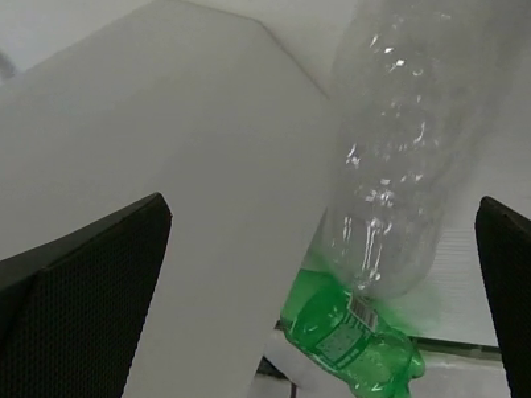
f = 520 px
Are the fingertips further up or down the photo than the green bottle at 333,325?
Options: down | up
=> up
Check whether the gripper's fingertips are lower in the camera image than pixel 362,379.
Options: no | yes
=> no
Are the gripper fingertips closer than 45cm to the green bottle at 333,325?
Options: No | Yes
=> Yes
